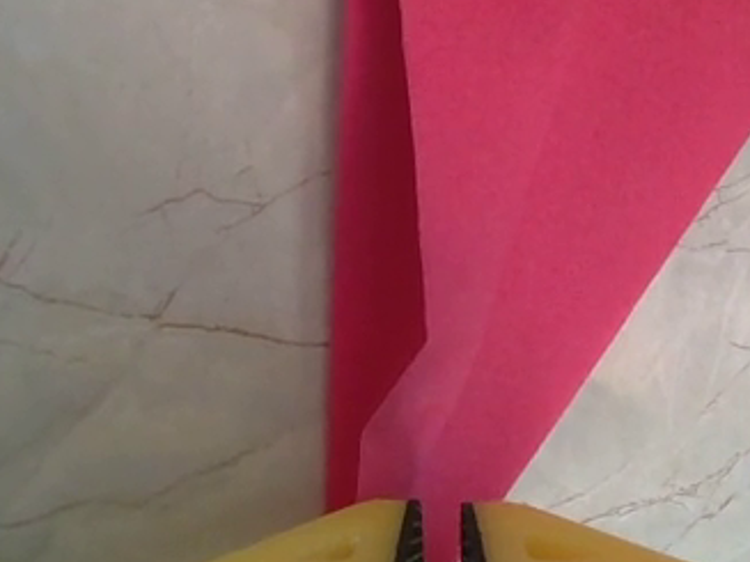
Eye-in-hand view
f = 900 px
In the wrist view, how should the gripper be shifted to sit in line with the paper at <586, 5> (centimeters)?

Aligning the claw with the paper in the gripper frame takes 1.7 centimeters right and 4.7 centimeters up.

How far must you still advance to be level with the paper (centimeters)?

The axial distance from the jaws to the paper is 3.7 centimeters.

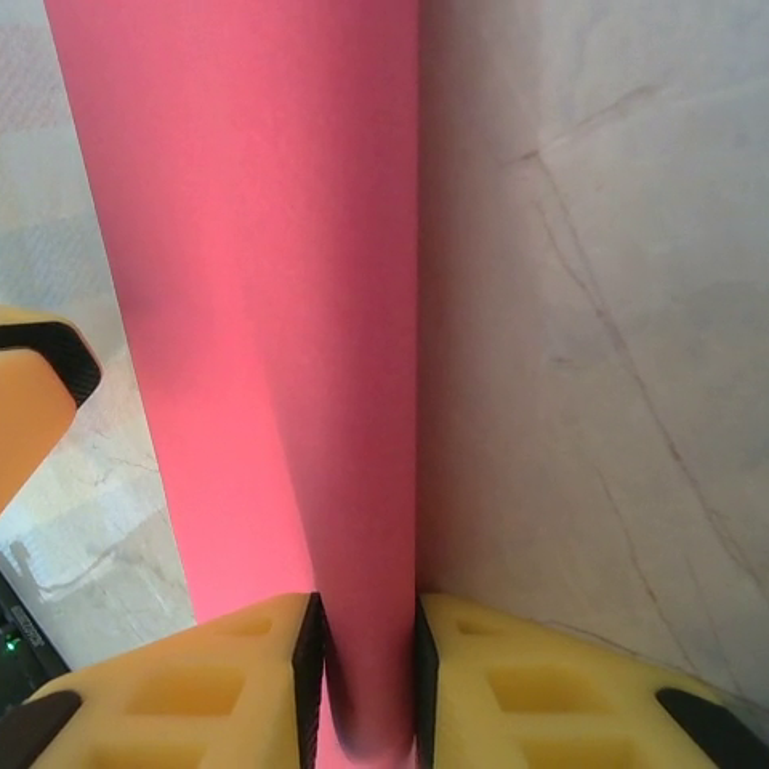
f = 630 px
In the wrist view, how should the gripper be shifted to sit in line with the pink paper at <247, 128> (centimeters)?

Aligning the claw with the pink paper in the gripper frame takes 1.5 centimeters left and 6.7 centimeters up.

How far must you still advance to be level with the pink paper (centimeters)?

The axial distance from the jaws to the pink paper is 1.6 centimeters.

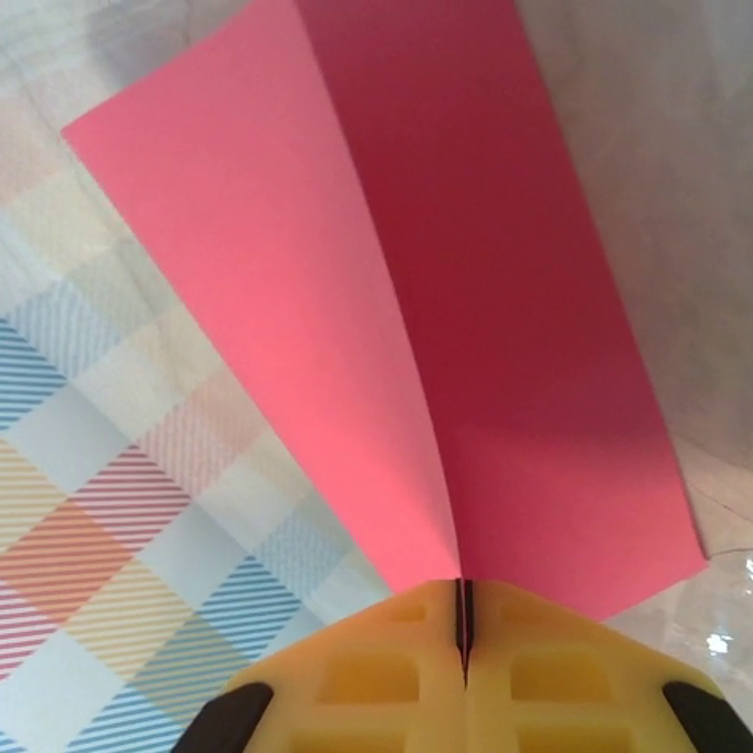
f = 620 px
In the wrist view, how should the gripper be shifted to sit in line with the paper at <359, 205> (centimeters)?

Aligning the claw with the paper at <359, 205> in the gripper frame takes 1.4 centimeters left and 5.7 centimeters up.

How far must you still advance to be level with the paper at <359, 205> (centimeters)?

The axial distance from the jaws to the paper at <359, 205> is 1.4 centimeters.

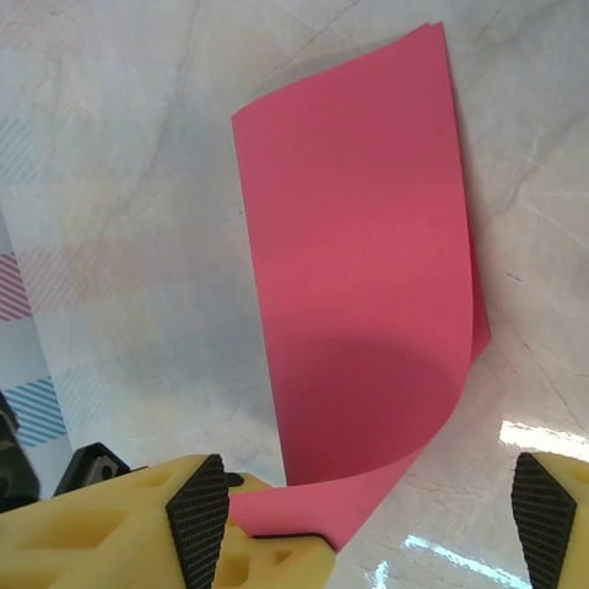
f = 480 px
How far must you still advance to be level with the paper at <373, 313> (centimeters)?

The axial distance from the jaws to the paper at <373, 313> is 8.5 centimeters.

